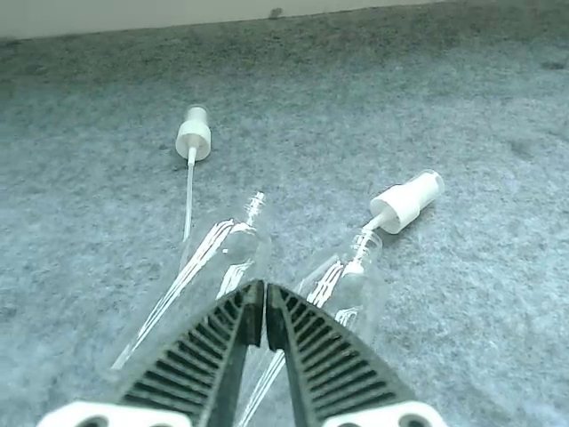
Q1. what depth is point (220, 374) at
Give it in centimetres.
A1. 8.8

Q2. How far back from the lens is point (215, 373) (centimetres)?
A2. 8.9

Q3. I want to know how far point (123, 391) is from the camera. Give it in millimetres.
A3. 79

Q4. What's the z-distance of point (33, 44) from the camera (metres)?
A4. 0.395

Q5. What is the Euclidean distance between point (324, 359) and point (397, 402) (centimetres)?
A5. 2.0

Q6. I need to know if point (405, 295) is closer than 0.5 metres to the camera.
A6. yes

